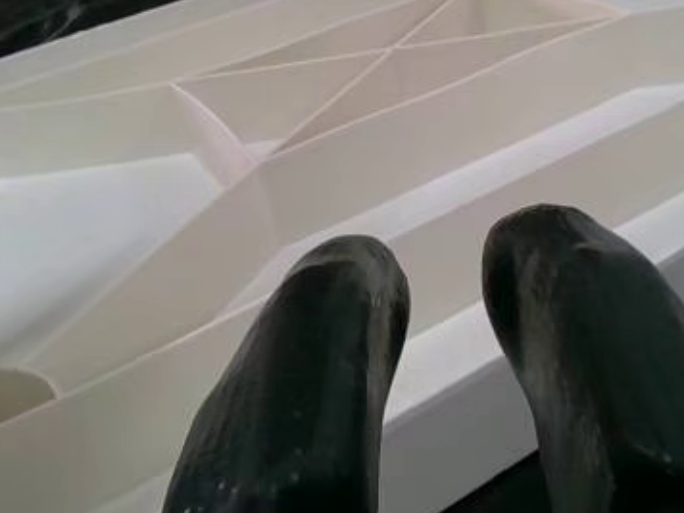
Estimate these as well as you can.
[INFO] the spot at pixel 127,377 z distance from camera: 14.3 cm
[INFO] the spot at pixel 256,450 distance from the spot at pixel 310,337: 1.2 cm
[INFO] the spot at pixel 494,145 z distance from camera: 22.8 cm
